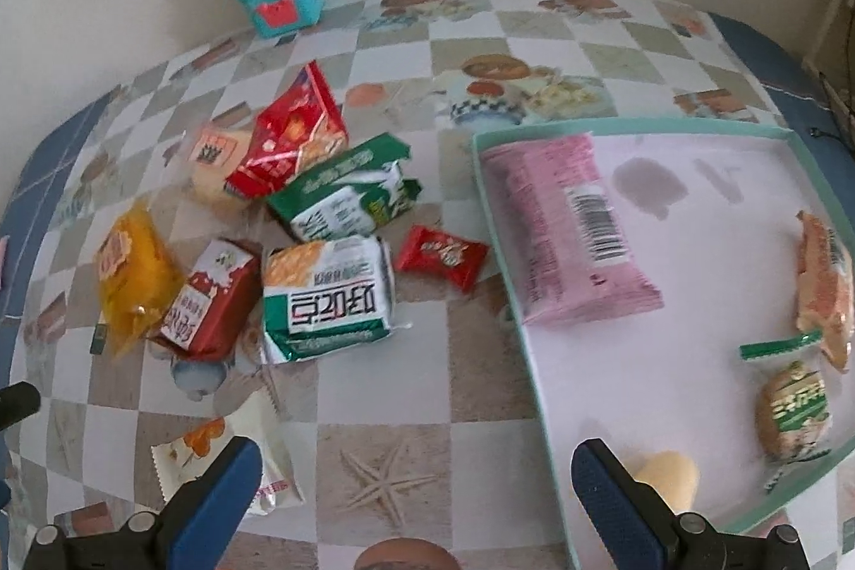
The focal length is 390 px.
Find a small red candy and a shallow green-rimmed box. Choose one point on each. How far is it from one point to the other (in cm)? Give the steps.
Small red candy: pixel (442, 256), depth ≈ 18.8 cm
Shallow green-rimmed box: pixel (539, 369), depth ≈ 17.8 cm
Offset in the image plane ≈ 7.2 cm
Depth offset = 18.8 - 17.8 = 1.0 cm
Distance = √(offset in the image plane² + depth offset²) = √(7.2² + 1.0²) = 7.3 cm
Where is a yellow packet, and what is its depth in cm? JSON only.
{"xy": [134, 275], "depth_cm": 18.7}
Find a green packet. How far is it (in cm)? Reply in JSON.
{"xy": [342, 194], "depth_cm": 17.8}
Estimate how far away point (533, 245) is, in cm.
16.5
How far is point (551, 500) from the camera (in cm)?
16.0
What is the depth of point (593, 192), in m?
0.157
